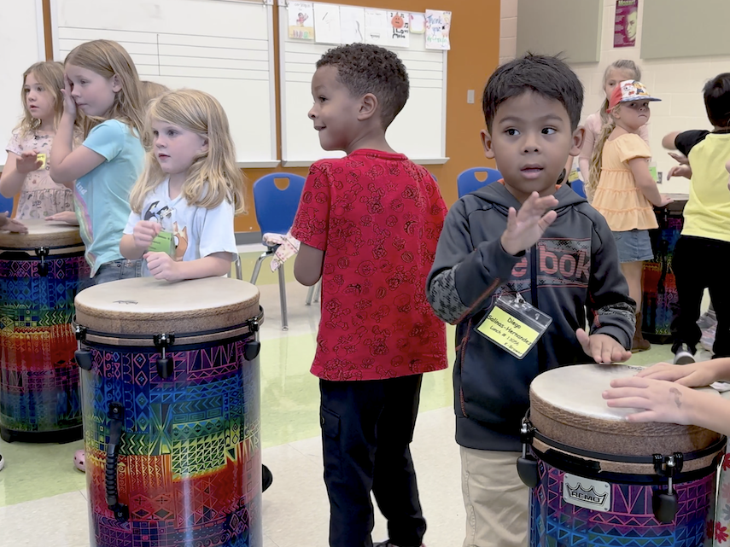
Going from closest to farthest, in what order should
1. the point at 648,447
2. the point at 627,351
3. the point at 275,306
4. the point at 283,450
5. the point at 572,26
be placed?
the point at 648,447 → the point at 627,351 → the point at 283,450 → the point at 275,306 → the point at 572,26

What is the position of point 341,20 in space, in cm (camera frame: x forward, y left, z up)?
(647, 19, 207)

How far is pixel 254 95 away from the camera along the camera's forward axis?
6.25 meters

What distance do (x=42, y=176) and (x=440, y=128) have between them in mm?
4683

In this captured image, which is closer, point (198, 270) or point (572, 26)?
point (198, 270)

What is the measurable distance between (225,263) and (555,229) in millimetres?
890

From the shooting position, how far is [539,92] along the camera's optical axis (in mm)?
1247

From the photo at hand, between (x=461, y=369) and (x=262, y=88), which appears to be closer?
(x=461, y=369)

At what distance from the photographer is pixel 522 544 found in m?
1.32

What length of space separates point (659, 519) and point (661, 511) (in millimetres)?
13

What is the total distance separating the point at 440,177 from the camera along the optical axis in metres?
7.35

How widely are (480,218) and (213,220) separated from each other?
0.83 m

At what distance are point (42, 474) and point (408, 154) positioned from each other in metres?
4.94

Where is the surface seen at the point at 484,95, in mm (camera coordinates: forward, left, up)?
(1332, -203, 304)

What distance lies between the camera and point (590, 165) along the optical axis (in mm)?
3685

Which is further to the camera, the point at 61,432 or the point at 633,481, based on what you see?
the point at 61,432

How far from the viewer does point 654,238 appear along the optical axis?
3819mm

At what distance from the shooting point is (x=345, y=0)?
650cm

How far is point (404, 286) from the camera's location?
1599 mm

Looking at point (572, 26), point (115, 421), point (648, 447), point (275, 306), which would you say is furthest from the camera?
point (572, 26)

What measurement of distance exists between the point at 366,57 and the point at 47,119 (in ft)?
5.93

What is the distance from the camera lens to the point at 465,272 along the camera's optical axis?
3.82ft

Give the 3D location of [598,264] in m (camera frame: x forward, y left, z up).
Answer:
(1.34, -0.40, 0.01)
